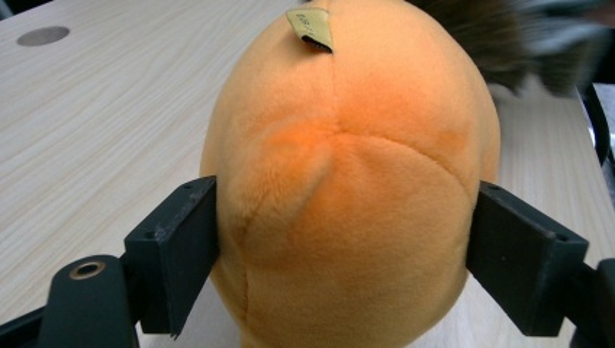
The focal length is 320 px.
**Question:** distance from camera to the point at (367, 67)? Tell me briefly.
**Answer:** In camera coordinates, the point at (367, 67) has a depth of 0.069 m.

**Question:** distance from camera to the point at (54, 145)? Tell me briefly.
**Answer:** In camera coordinates, the point at (54, 145) has a depth of 0.222 m.

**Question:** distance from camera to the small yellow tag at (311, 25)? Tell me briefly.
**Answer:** In camera coordinates, the small yellow tag at (311, 25) has a depth of 0.074 m.

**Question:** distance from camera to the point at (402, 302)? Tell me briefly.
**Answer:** In camera coordinates, the point at (402, 302) has a depth of 0.070 m.

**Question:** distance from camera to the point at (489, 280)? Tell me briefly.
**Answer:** In camera coordinates, the point at (489, 280) has a depth of 0.077 m.

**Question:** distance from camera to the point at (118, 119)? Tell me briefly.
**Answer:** In camera coordinates, the point at (118, 119) has a depth of 0.240 m.

